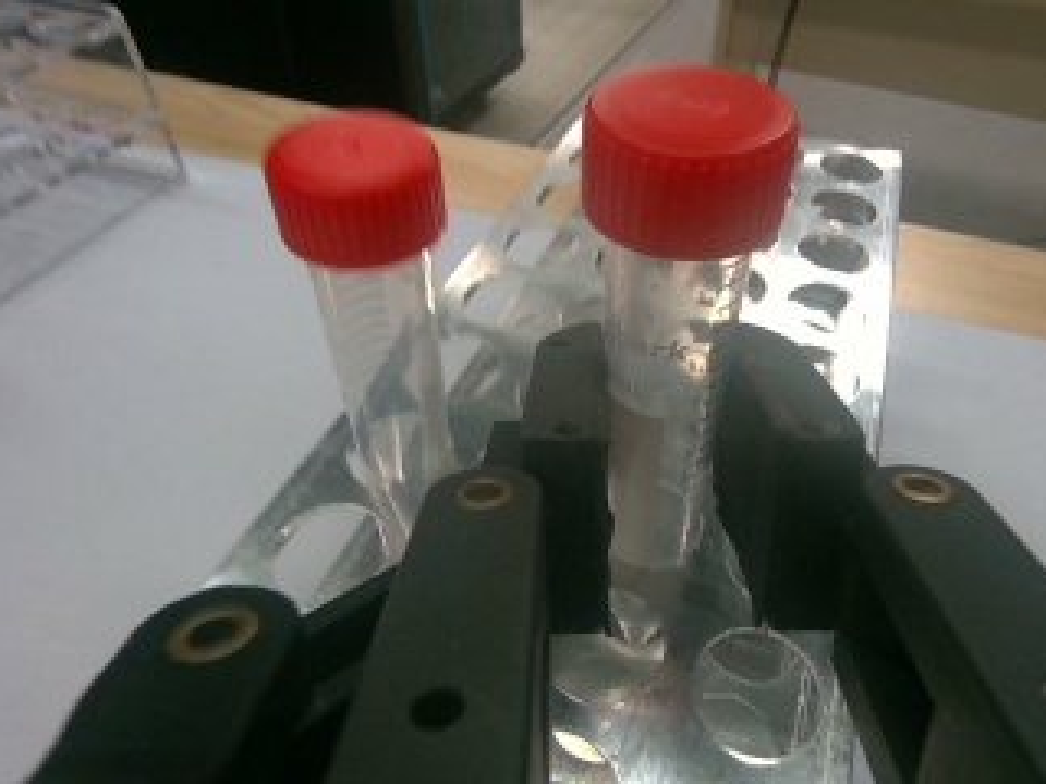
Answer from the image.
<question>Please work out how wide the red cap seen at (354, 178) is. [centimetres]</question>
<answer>Approximately 2.0 centimeters</answer>
